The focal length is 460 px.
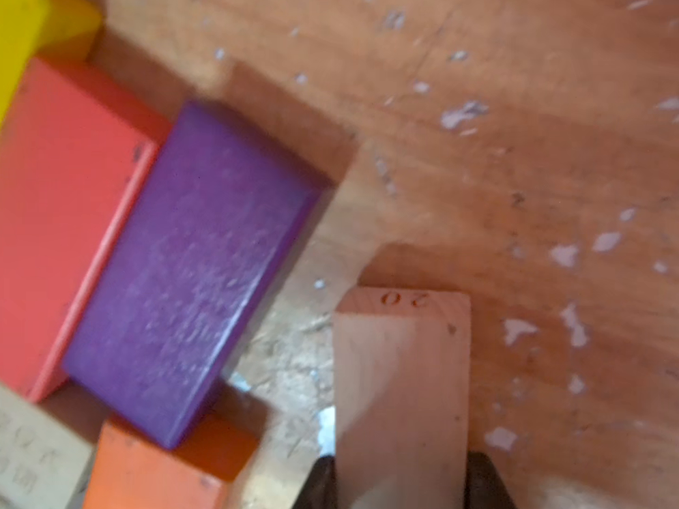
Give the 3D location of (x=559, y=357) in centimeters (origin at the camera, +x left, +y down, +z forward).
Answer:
(-4.5, 1.9, 8.9)

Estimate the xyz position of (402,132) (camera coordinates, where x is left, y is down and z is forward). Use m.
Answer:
(-0.013, -0.023, 0.089)

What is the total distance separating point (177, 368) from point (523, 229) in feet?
0.239

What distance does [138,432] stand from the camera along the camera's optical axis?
0.106 meters

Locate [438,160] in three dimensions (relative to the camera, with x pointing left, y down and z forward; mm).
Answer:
(-20, -18, 88)

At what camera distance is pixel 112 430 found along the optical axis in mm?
105

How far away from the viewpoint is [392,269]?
0.095 metres

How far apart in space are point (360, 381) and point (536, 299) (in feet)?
0.123

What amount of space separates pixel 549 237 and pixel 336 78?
51mm

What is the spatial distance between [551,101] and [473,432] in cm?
6.5

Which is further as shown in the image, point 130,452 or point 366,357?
point 130,452

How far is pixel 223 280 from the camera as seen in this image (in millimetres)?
91

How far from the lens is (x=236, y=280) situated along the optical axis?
9.1cm

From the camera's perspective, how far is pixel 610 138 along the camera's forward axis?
78 millimetres

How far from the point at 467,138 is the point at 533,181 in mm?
15

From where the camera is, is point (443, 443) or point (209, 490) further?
point (209, 490)

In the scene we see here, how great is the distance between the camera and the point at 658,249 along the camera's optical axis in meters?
0.079

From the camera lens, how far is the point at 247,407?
11.2cm

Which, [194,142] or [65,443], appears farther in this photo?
[65,443]

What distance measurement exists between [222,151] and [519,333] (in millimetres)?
66

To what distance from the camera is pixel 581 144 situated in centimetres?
7.9
